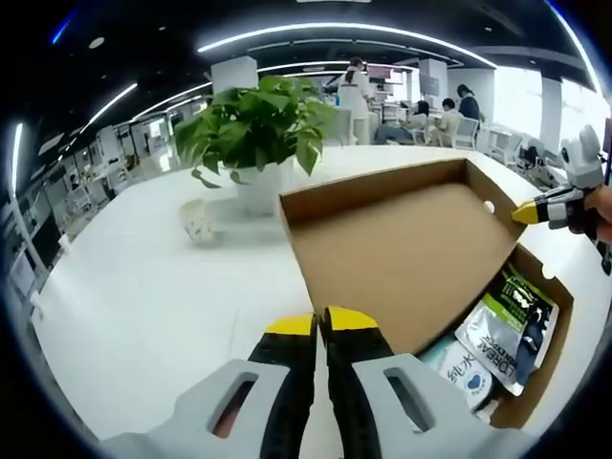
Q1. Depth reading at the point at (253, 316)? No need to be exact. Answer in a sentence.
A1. The photo places the point at (253, 316) at a depth of 253 mm.

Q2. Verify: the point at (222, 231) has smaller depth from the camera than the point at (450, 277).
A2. no

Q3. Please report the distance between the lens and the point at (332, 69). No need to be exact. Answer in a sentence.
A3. The estimated depth of the point at (332, 69) from the camera is 4697 mm.

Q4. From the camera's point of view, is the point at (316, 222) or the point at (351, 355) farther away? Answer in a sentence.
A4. Checking the point at (351, 355) against the point at (316, 222), the farther from the camera turns out to be the point at (316, 222).

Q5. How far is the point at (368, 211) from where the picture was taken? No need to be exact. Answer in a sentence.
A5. The depth of the point at (368, 211) is 208 mm.

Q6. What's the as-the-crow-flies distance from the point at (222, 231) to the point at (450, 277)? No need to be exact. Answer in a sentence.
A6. Between the point at (222, 231) and the point at (450, 277), the distance is 431 mm.

